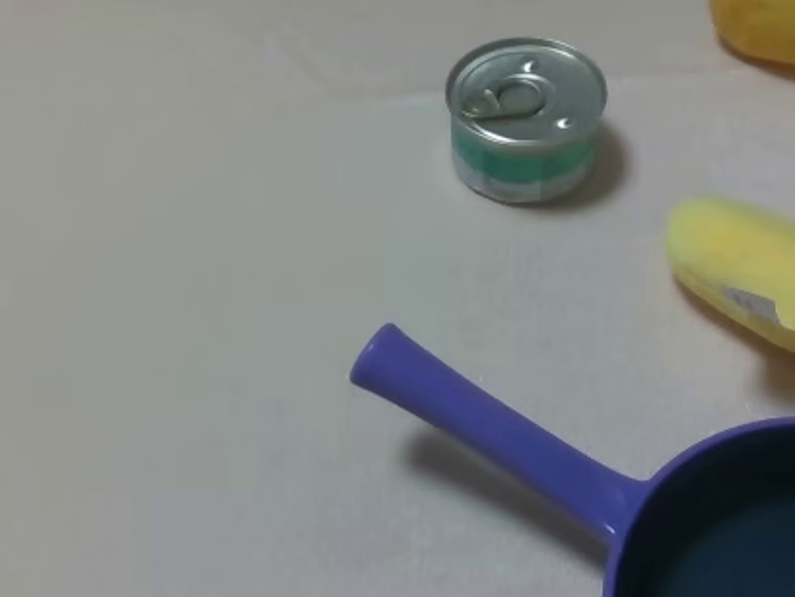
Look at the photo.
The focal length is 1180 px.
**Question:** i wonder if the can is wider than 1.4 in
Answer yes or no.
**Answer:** yes

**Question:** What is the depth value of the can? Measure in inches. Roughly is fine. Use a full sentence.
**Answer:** The camera sees the can at a depth of 19 in.

